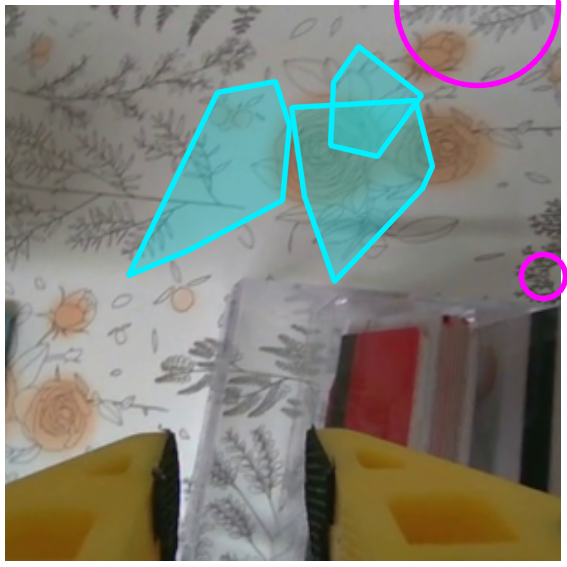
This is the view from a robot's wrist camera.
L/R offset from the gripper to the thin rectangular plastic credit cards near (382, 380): right by 4 cm
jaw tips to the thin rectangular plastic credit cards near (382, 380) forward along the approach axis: 6 cm
